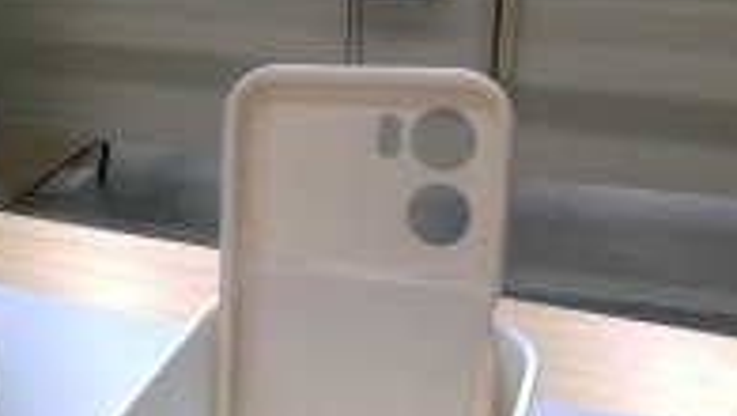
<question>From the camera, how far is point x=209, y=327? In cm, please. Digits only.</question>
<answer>23.9</answer>
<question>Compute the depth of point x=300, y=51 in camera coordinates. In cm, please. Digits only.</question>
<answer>151.2</answer>
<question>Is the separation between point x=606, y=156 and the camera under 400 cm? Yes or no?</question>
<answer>yes</answer>
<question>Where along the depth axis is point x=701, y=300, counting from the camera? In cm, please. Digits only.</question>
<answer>161.2</answer>
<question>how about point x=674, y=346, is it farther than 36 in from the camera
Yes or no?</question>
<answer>no</answer>
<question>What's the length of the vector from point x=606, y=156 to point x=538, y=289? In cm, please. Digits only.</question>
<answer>33.1</answer>
